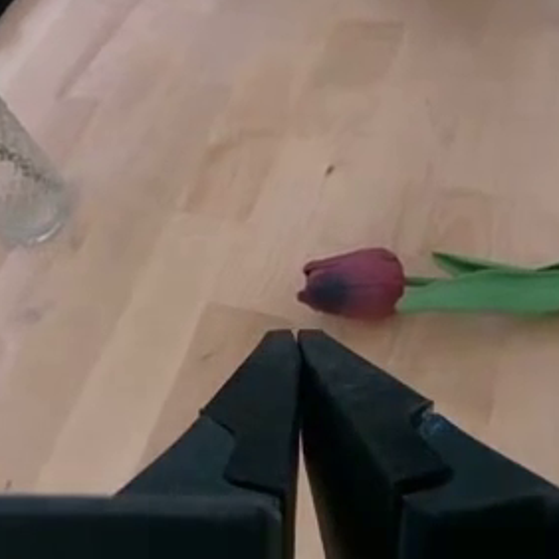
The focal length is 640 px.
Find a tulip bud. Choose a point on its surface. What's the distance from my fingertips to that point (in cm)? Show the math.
Where the fingertips would meet: at (293, 368), depth ≈ 11.0 cm
Tulip bud: at (353, 290), depth ≈ 27.8 cm
Ahead = object depth - fingertip depth = 27.8 - 11.0 = 16.8 cm
Right of the fingertips ≈ 4.2 cm
Down from the fingertips ≈ -0.4 cm
Straight-line distance = √(ahead² + right² + down²) = √(16.8² + 4.2² + (-0.4)²) = 17.3 cm
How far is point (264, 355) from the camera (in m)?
0.092
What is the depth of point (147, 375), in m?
0.320
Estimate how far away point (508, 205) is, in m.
0.314
